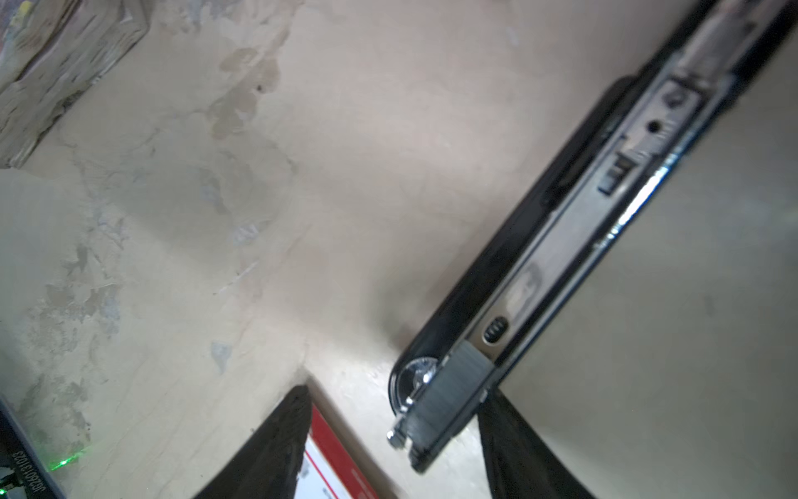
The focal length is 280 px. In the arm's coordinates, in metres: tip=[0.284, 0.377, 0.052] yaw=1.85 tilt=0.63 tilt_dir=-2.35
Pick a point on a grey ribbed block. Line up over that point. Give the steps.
Grey ribbed block: at (457, 389)
Spot straight below the gripper: (406, 385)
Gap right in the picture ≈ 0.022 m
Gap up in the picture ≈ 0.007 m
Picture right, in the arm's axes = (cos(yaw), sin(yaw)) = (cos(1.85), sin(1.85)) = (-0.276, 0.961)
Picture up, in the arm's axes = (-sin(yaw), cos(yaw)) = (-0.961, -0.276)
Move = gap right × picture right + gap up × picture up = 0.022 × (-0.276, 0.961) + 0.007 × (-0.961, -0.276) = (-0.013, 0.019) m
New position = tip + move = (0.284, 0.377) + (-0.013, 0.019) = (0.271, 0.396) m
Distance to move = √((-0.013)² + 0.019²) = 0.023 m
Lined up before the move (within 0.02 m)? 0.023 ≥ 0.02, so no
